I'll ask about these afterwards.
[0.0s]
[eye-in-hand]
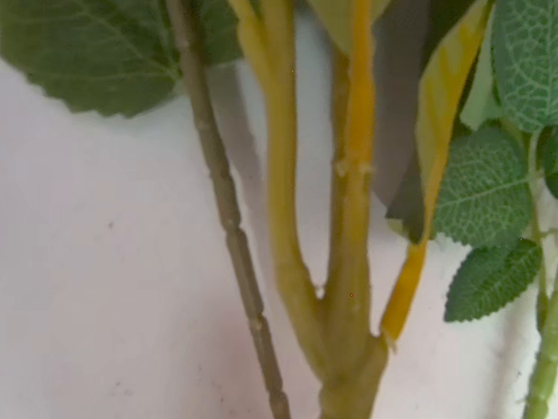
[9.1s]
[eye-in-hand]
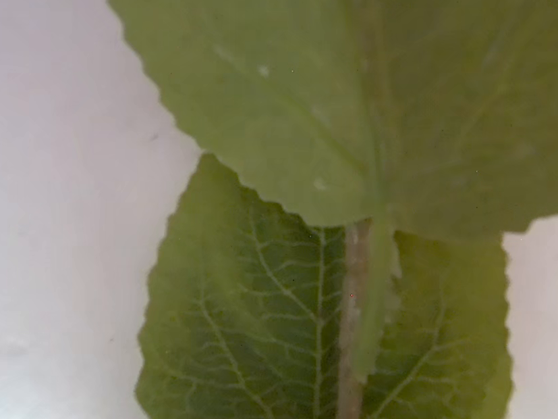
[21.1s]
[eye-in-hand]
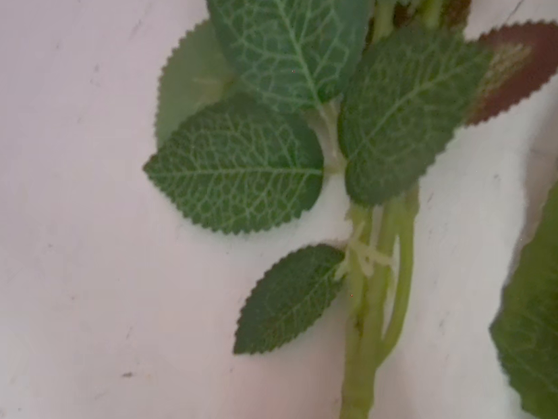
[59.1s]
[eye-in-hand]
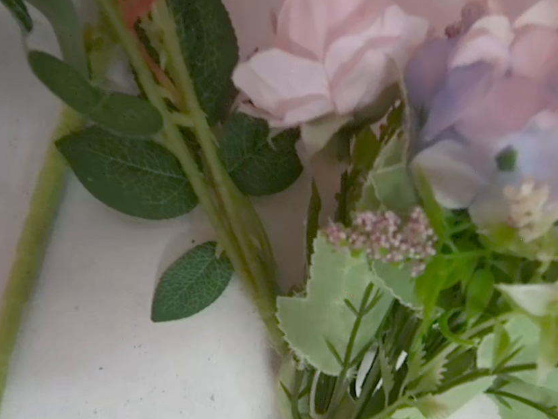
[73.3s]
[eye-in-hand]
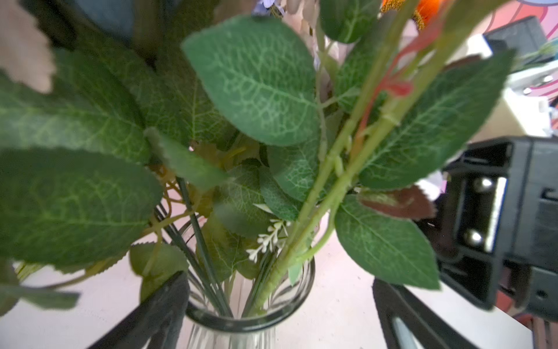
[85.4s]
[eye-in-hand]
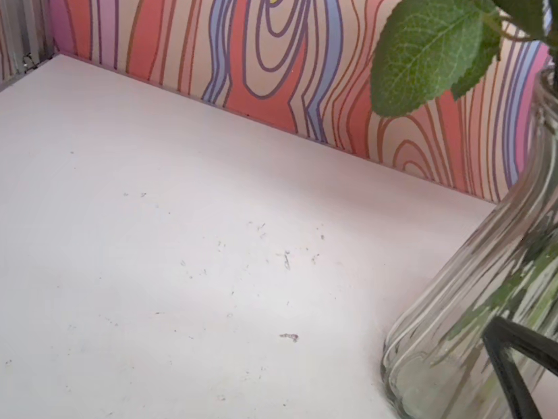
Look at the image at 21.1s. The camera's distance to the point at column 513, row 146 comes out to 11.7 centimetres.
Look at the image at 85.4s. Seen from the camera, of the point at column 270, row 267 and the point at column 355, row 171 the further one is the point at column 355, row 171.
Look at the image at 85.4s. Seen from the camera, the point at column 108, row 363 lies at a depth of 29.3 centimetres.
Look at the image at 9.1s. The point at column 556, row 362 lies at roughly 10.3 centimetres from the camera.
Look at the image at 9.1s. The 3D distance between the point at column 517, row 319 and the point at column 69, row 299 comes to 10.1 centimetres.
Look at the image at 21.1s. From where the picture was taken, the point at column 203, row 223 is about 10.4 centimetres away.
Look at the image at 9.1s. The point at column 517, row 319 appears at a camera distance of 10.3 centimetres.
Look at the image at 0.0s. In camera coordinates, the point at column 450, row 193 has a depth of 11.1 centimetres.
